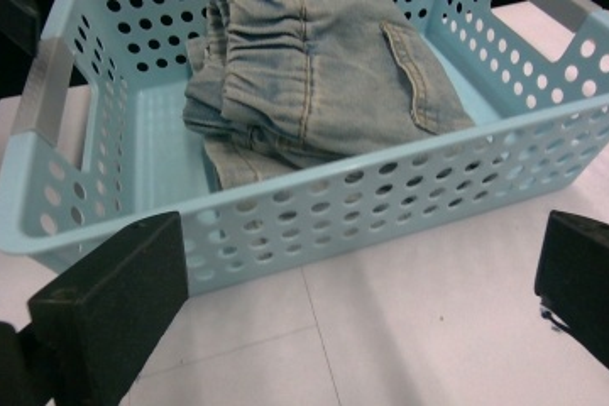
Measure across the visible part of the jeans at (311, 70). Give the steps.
True span ≈ 16.0 cm
Edge pixels: (186, 103), (424, 42)
Span in the image = √((424 - 186)² + (103 - 42)²) = 246 px
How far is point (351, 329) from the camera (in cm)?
18.0
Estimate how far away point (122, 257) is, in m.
0.07
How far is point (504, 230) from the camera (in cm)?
21.1
